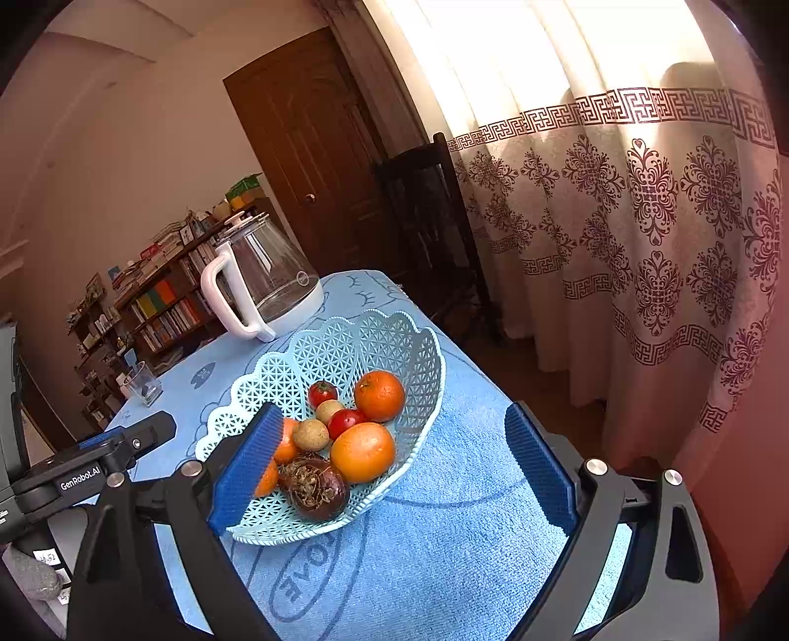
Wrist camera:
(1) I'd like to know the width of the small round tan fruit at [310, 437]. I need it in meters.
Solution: Looks like 0.025 m.
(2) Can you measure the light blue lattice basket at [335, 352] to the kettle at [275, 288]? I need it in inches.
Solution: Approximately 8.6 in.
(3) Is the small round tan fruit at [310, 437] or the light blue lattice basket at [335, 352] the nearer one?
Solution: The small round tan fruit is closer to the camera.
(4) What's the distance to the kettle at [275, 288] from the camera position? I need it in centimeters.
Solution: Its depth is about 45.1 cm.
